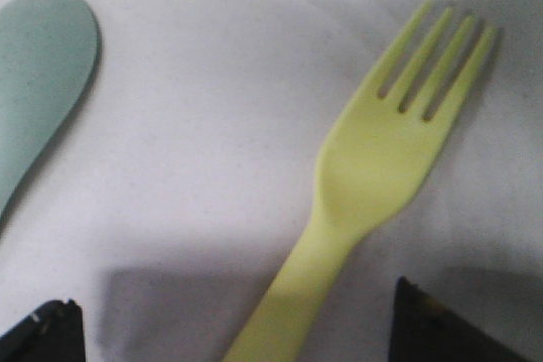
the grey-green spoon alignment move from the gripper axis - Left by 5 centimetres, then up by 5 centimetres
camera-to-fork distance - 12 centimetres
required lateral move for the fork - Right
